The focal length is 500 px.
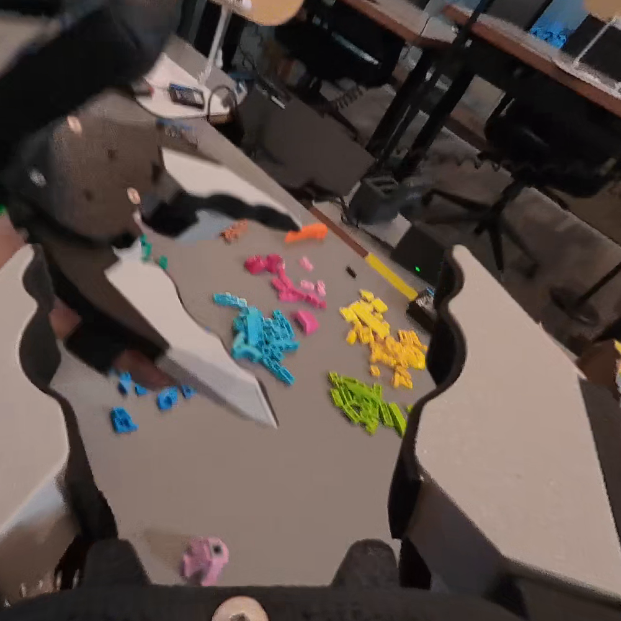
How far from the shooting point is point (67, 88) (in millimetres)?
153

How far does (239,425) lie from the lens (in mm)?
388

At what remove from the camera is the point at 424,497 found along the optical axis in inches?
2.90

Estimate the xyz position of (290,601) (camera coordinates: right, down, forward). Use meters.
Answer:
(-0.003, 0.030, 0.054)

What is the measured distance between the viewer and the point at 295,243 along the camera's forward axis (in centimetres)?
60.5

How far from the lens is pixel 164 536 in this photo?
30.6cm

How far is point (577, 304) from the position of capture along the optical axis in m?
2.541

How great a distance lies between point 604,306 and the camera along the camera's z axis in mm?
2812

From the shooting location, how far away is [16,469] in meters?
0.067

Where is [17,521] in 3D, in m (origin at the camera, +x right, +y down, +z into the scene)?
(-0.038, 0.027, 0.061)

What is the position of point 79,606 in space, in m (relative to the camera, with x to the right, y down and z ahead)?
(-0.025, 0.031, 0.051)

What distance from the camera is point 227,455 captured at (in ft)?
1.199
